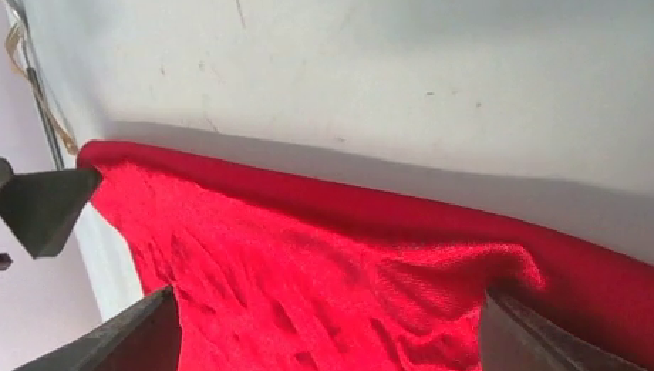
Query: Any idea how far the spot at (272, 225) is from the spot at (137, 63) in cm? Answer in a sentence.
Result: Measured point to point, the spot at (272, 225) and the spot at (137, 63) are 16.9 cm apart.
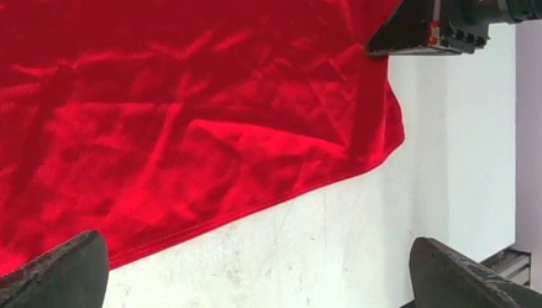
Query: Any idea how far the spot at (435, 184) is from the spot at (415, 158) in cm? Answer in a sentence.
Result: Measured point to point, the spot at (435, 184) and the spot at (415, 158) are 5.7 cm apart.
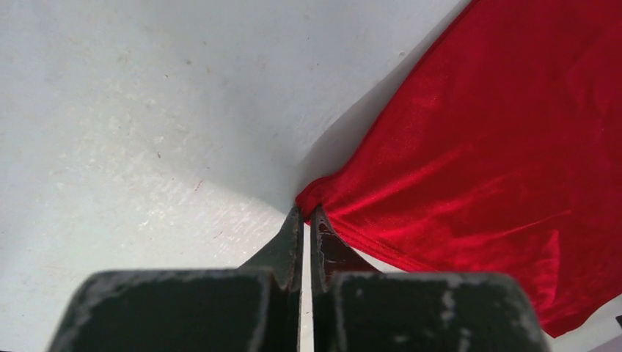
Query: Any idea how far the spot at (444, 41) is from the spot at (581, 199) in cm? Answer in a sentence.
Result: Measured point to point, the spot at (444, 41) and the spot at (581, 199) are 16.7 cm apart.
